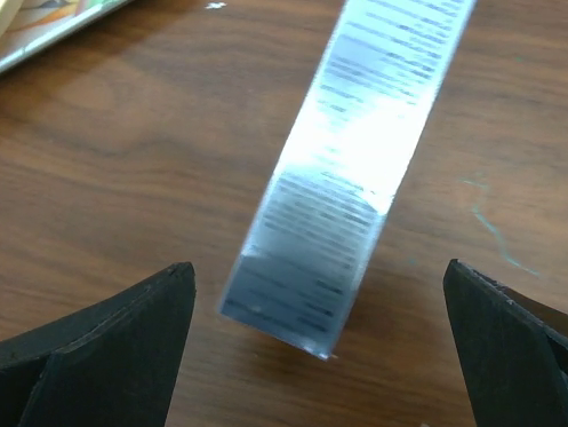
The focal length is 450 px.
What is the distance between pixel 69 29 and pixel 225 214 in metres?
0.10

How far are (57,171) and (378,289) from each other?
0.512 feet

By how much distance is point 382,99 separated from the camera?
0.529 ft

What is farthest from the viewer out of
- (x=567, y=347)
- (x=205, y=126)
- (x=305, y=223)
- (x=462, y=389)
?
(x=205, y=126)

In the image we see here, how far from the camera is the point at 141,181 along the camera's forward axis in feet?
0.69

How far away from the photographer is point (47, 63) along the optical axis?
0.722 feet

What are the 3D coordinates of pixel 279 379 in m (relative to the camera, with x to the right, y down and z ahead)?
(-0.002, 0.072, 0.195)

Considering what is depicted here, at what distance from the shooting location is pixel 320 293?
0.520ft

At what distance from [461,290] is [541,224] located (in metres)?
0.08

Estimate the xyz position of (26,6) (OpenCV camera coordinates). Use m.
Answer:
(-0.117, -0.094, 0.215)

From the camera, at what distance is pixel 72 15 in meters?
0.21

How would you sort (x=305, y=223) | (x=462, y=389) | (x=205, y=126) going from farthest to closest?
(x=205, y=126)
(x=462, y=389)
(x=305, y=223)

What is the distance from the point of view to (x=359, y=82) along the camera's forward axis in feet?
0.53

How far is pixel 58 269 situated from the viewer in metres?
0.21

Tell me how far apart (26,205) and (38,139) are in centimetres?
3.1

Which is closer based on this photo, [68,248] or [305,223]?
[305,223]

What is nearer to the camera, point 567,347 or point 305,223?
point 567,347

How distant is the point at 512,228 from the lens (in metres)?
0.18

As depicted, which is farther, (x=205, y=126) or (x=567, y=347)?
(x=205, y=126)

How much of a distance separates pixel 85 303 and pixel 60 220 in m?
0.04

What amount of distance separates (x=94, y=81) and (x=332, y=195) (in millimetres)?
130

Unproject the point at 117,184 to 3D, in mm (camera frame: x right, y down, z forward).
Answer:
(-76, -13, 211)

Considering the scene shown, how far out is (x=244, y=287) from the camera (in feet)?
0.54
